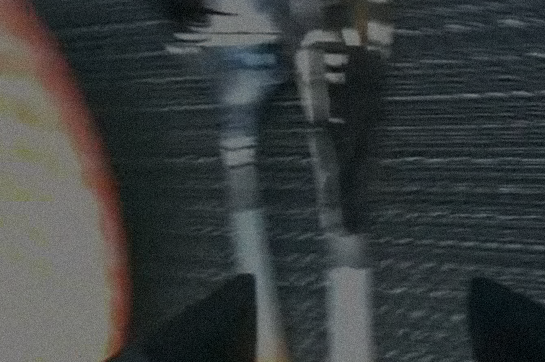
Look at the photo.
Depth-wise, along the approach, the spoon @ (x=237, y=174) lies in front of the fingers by 4.8 centimetres.
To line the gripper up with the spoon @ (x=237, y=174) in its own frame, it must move 1.3 centimetres up.
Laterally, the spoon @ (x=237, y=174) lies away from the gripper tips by 3.3 centimetres left.
